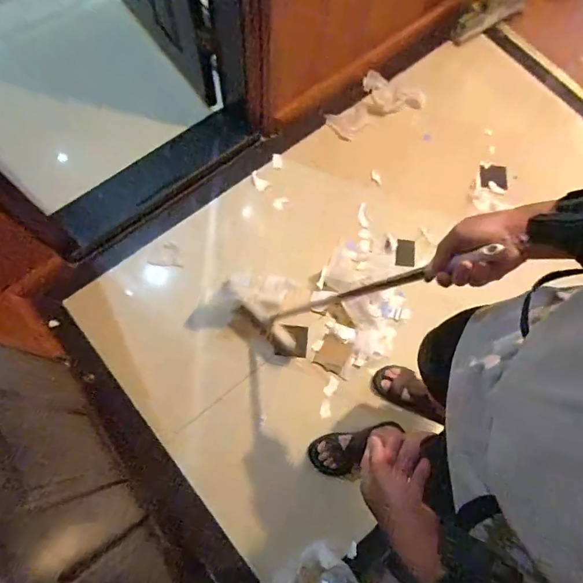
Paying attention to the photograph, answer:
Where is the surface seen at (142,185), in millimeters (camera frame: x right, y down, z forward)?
(-510, -361, 1450)

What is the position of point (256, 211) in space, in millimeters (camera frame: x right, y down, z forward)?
(-124, -283, 1500)

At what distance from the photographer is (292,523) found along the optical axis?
117.4 centimetres

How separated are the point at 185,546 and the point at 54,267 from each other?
91.4cm

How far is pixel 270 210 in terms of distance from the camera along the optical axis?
1.503 metres

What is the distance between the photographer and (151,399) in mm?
1298

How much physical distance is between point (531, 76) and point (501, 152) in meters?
0.431

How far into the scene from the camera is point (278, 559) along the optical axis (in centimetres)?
110.8

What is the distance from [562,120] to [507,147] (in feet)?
1.020

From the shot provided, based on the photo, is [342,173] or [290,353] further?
[342,173]

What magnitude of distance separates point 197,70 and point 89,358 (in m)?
1.047

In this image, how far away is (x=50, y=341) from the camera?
128.5 centimetres

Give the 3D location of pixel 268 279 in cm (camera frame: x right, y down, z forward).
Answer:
(-7.6, -3.9, 140.3)

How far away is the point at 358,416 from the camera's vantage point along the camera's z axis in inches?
51.06

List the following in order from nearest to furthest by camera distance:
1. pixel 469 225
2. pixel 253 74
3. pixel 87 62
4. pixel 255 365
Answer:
pixel 469 225 < pixel 255 365 < pixel 253 74 < pixel 87 62

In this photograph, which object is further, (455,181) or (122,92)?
(122,92)

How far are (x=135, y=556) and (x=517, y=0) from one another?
84.84 inches

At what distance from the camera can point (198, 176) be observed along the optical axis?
4.924 ft

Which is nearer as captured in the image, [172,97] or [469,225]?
[469,225]

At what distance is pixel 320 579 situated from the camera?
3.507 ft

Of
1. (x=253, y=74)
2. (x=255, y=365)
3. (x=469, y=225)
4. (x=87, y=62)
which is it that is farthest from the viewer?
(x=87, y=62)

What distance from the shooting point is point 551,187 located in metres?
1.493

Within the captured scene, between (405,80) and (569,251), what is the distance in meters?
1.416
